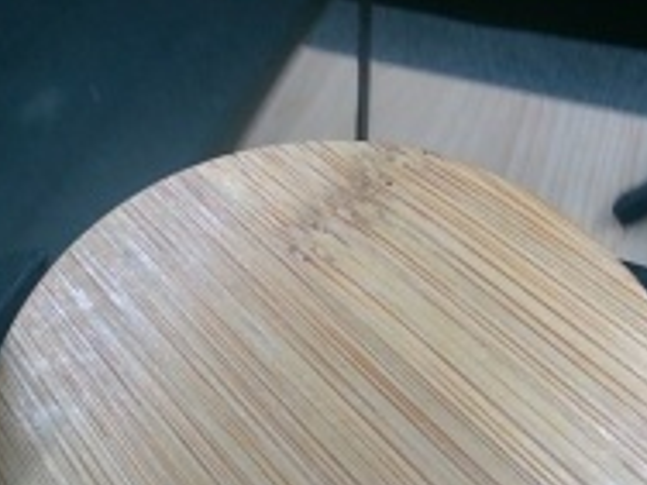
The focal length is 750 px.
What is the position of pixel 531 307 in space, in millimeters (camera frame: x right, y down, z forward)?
(20, 7, 77)

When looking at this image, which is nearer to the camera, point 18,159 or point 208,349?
point 208,349

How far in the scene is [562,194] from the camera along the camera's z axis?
1.411 feet

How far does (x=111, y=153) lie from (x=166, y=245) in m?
0.110

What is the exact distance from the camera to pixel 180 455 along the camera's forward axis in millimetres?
69

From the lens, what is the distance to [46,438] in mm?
71

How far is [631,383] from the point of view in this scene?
7.3 centimetres

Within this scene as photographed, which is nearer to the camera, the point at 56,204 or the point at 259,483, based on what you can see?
the point at 259,483

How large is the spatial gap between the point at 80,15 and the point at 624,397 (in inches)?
7.73

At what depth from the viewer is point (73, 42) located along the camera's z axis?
211 millimetres

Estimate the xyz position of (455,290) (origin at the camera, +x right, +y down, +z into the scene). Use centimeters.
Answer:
(1.3, 0.5, 7.8)

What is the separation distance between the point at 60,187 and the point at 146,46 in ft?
0.182

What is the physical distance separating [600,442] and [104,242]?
54 mm

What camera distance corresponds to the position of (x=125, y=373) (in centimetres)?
7.4

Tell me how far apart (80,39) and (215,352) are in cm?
16.5

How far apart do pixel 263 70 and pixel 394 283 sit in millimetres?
136

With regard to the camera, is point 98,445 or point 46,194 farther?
point 46,194

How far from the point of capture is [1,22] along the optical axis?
0.715 ft

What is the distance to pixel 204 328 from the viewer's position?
3.01 inches

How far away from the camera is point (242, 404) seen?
7.2 centimetres

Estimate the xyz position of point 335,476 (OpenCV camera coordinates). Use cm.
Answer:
(0.1, 2.1, 6.8)
